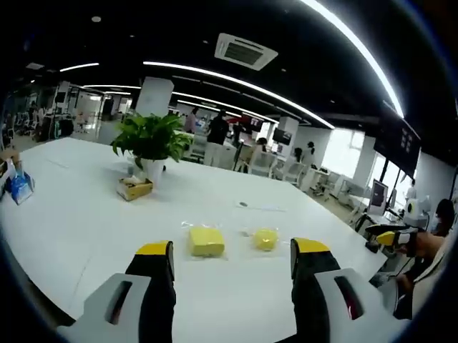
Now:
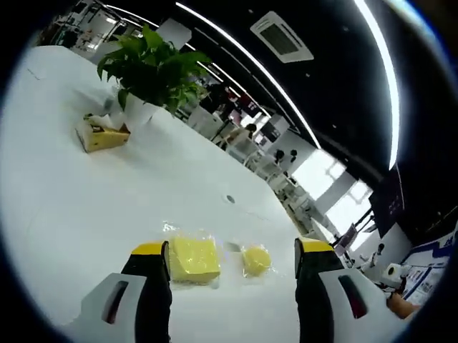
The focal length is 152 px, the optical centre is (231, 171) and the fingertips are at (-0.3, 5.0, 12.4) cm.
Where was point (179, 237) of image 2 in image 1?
[193, 226]
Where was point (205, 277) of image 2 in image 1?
[215, 250]
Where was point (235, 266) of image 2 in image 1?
[245, 245]
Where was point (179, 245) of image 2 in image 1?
[192, 230]
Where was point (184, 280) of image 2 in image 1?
[199, 254]
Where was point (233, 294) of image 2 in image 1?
[242, 264]
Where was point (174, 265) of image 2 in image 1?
[191, 244]
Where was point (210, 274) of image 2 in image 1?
[217, 246]
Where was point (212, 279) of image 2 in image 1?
[222, 253]
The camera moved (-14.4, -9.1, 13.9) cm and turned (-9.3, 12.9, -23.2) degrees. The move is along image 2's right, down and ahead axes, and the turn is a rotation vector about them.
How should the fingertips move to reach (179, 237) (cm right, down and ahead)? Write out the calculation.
Same point in image 1: (193, 226)
Lens distortion: significant, but it mostly cancels in the depth
With the camera's turn undone = (193, 226) rotated by (9.3, -12.9, 23.2) degrees = (141, 177)
Shift in y = 177 - 237 = -60 px
Pixels from centre = 177 - 171 = 6 px
Depth = (focal length * move down - pixels from centre * move ahead) / shift = (152 * (-9.1) - 6 * 13.9) / (-60) = (-1383.2 - 83.4) / (-60) = -1466.6 / (-60) = 24.4 cm
Right of the camera ≈ -9.3 cm
Down from the camera ≈ 12.0 cm
Offset = (right, down, depth) - fingertips = (-9.3, 12.0, 24.4) - (-0.3, 5.0, 12.4) = (-9.0, 7.0, 12.0) cm
Between the fingers? no
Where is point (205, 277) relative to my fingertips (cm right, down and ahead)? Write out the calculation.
Same point in image 1: (215, 250)
Lens distortion: too large to triangulate
Estimated depth ≈ 21.5 cm
Right of the camera ≈ -4.5 cm
Down from the camera ≈ 18.6 cm
Offset = (right, down, depth) - fingertips = (-4.5, 18.6, 21.5) - (-0.3, 5.0, 12.4) = (-4.2, 13.6, 9.1) cm
Between the fingers? no
